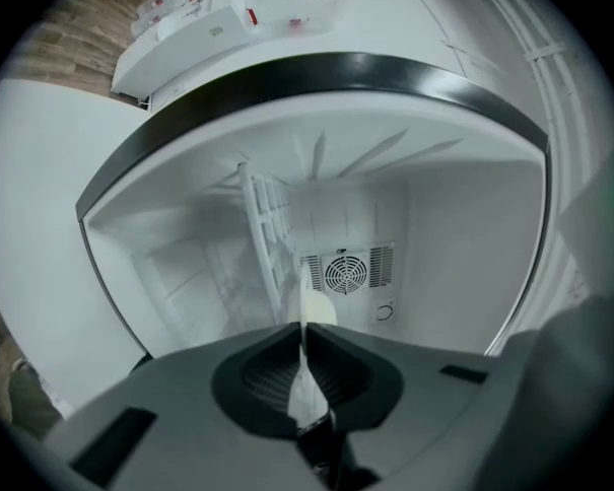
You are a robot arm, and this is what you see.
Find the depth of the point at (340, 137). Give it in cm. 6.5 centimeters
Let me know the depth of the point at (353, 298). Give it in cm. 30.9 centimeters
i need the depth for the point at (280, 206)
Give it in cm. 16.8 centimeters
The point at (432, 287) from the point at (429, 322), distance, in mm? 66 millimeters
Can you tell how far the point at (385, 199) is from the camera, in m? 0.244 meters
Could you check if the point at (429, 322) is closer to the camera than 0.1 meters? no
